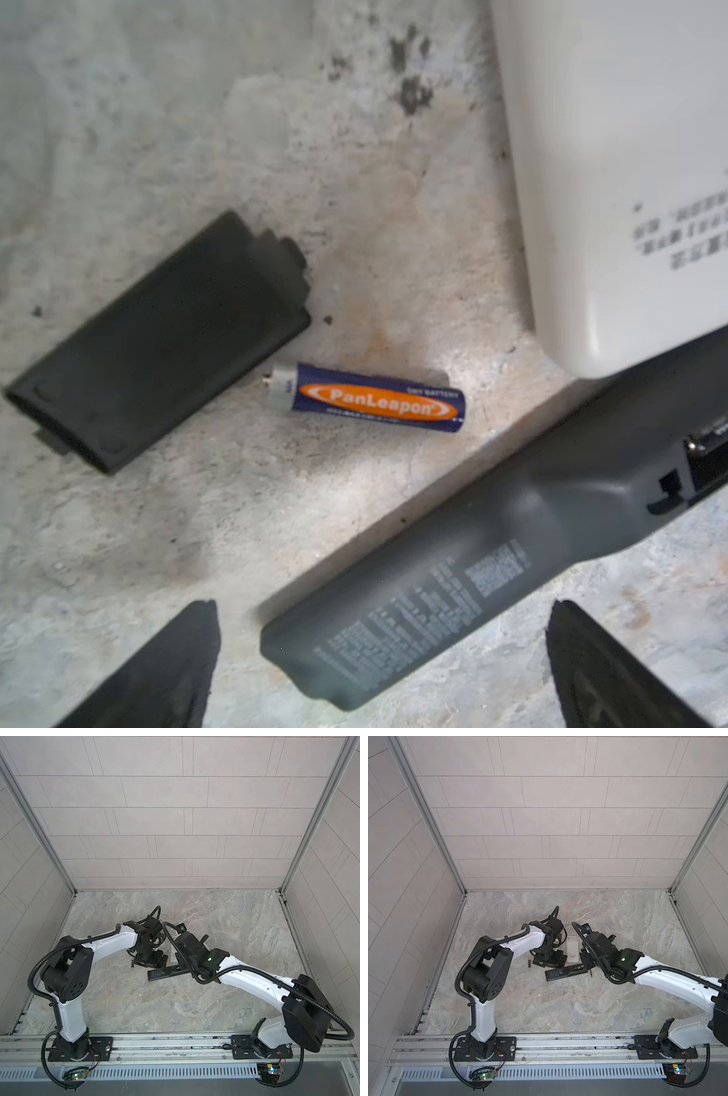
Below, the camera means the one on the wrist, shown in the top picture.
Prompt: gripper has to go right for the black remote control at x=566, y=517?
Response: Yes.

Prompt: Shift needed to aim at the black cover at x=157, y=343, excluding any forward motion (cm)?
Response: Left 4.2 centimetres / up 6.0 centimetres.

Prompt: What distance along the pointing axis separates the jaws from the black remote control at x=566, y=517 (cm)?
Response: About 1.7 centimetres.

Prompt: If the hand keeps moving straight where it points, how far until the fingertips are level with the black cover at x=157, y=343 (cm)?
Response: About 1.1 centimetres.

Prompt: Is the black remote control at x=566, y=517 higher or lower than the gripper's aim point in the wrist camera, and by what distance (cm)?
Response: Up 1.3 centimetres.

